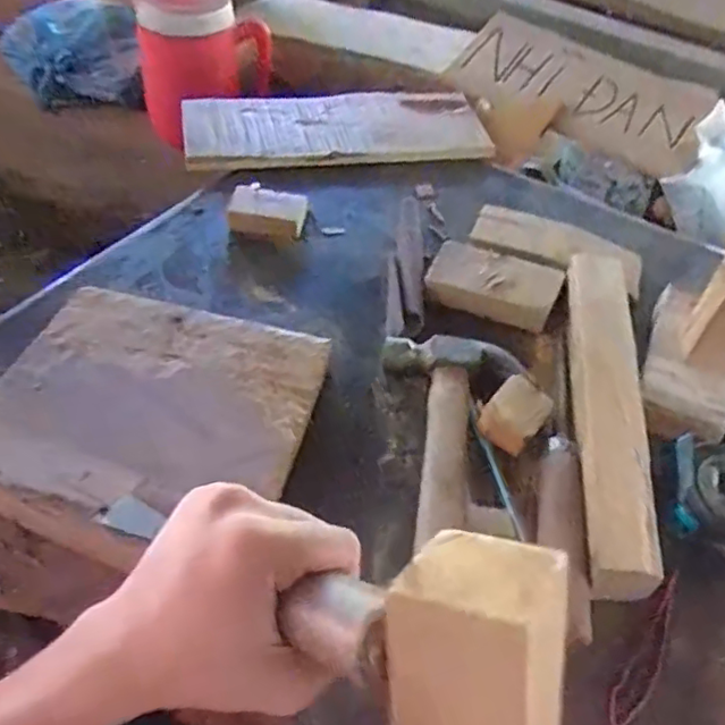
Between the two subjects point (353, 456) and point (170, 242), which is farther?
point (170, 242)

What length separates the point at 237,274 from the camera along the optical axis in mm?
640

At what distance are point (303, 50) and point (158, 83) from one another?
265mm

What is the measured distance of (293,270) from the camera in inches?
25.23

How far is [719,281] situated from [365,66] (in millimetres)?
695

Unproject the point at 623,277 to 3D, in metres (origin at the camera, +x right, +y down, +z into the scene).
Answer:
(0.231, -0.075, 0.609)

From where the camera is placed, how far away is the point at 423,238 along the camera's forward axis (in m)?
0.68

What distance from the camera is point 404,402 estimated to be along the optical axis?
0.54 meters

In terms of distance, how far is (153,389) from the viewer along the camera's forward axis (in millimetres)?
513

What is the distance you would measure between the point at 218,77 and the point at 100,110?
27.2 centimetres

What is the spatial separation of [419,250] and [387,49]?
76.6 cm

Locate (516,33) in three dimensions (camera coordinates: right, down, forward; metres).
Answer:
(0.208, -0.443, 0.939)

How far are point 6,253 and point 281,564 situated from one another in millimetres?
1928

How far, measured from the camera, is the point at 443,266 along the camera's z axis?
62.5cm

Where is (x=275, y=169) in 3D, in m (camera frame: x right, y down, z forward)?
(-0.096, -0.211, 0.759)

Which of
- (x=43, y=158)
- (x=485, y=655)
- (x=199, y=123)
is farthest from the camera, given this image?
(x=43, y=158)

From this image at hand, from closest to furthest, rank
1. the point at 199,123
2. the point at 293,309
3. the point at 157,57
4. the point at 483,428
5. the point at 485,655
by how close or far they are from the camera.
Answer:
the point at 485,655 < the point at 483,428 < the point at 293,309 < the point at 199,123 < the point at 157,57

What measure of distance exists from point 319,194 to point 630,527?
0.46m

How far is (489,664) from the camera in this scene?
0.664 feet

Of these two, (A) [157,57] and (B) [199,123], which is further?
(A) [157,57]

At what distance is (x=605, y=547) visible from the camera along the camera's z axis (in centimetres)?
42.6

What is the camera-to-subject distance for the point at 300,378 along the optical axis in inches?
21.06

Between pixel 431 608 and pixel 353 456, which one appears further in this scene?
pixel 353 456
